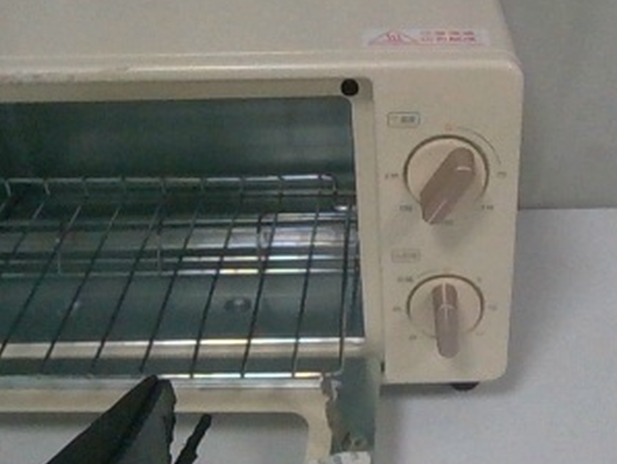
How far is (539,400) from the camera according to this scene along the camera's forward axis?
430 mm

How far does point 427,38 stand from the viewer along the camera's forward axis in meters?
0.334

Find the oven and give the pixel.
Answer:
[160, 11]

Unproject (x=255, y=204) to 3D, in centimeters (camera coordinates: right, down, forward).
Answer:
(-3.1, -1.8, 51.5)

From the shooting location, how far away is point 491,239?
350 mm

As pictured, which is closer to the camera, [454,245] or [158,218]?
[454,245]

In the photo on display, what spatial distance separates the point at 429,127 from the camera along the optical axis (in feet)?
1.064

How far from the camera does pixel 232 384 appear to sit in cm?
40.6

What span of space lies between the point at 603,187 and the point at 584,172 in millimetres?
20

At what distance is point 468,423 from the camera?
421mm

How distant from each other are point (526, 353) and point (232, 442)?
16.9cm

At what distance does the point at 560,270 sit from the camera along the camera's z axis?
52.5 cm

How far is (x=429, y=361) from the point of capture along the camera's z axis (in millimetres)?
394

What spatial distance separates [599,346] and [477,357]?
11.0 cm

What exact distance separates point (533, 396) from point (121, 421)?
1.232 ft

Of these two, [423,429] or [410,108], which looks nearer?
[410,108]

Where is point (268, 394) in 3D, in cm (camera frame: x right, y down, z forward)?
(-1.8, 7.7, 40.3)
